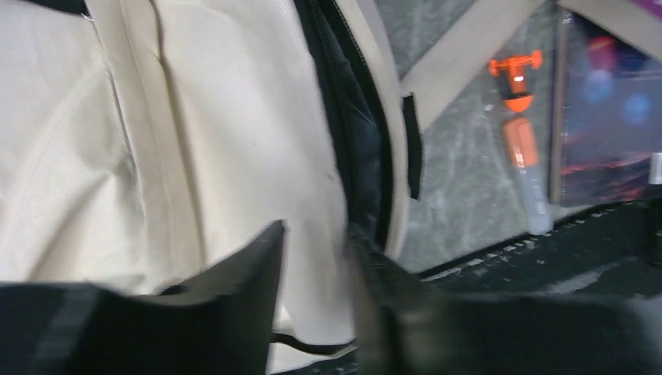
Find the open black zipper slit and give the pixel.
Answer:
[356, 133]

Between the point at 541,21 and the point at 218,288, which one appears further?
the point at 541,21

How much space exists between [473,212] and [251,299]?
0.292 m

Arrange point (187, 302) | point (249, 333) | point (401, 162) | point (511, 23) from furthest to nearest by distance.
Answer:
point (511, 23), point (401, 162), point (249, 333), point (187, 302)

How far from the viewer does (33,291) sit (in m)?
0.034

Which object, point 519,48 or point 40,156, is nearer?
point 40,156

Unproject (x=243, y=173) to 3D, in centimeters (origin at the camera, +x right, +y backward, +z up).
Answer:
(-5.0, -19.3, 0.9)

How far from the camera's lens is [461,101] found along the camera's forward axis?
31.1 centimetres

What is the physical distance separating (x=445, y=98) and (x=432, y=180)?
0.077 meters

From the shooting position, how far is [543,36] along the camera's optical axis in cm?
31.2

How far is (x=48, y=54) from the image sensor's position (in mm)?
193

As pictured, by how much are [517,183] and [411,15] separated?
0.622ft

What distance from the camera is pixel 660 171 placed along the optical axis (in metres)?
0.332

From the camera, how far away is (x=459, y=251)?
0.337 m

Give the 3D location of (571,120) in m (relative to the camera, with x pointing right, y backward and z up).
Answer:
(0.225, -0.310, 0.064)

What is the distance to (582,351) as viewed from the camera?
30mm

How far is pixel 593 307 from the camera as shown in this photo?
0.033m

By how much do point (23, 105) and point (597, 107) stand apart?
0.444 metres
